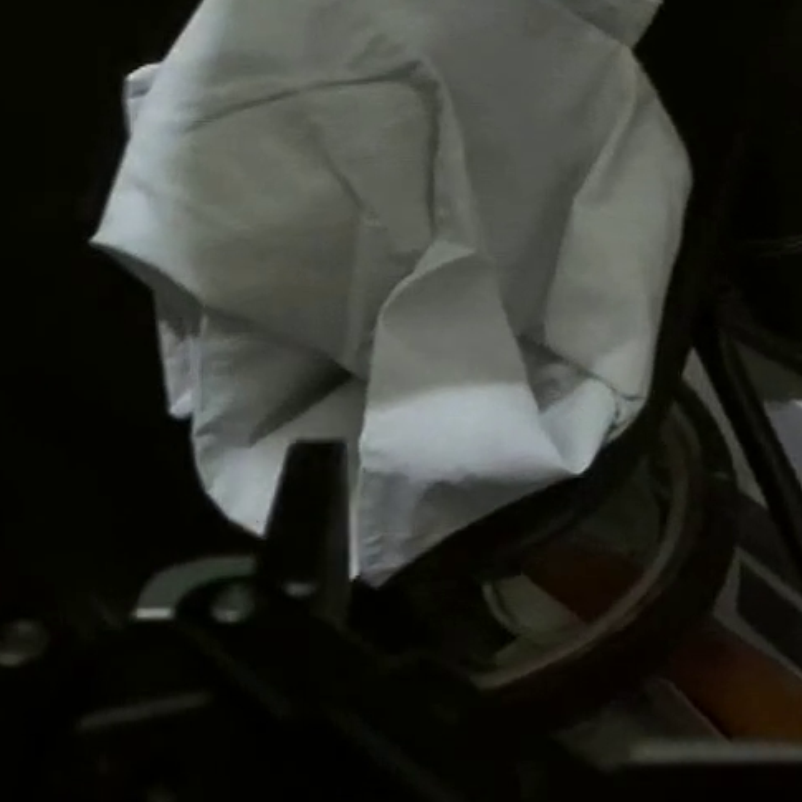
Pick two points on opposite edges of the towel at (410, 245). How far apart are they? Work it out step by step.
Real span ≈ 22.6 cm
Edge pixels: (114, 182), (662, 299)
Span in pixels = √((662 − 114)² + (299 − 182)²) = 560 px
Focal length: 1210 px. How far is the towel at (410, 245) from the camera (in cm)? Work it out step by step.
Distance from the camera = focal length × real span ÷ span in pixels = 1210 × 22.6 ÷ 560 = 48.8 cm
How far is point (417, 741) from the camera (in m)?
0.09
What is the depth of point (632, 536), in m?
1.19
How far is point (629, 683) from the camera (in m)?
1.06
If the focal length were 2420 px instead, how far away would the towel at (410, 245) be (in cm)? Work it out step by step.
Distance from the camera = focal length × real span ÷ span in pixels = 2420 × 22.6 ÷ 560 = 97.7 cm
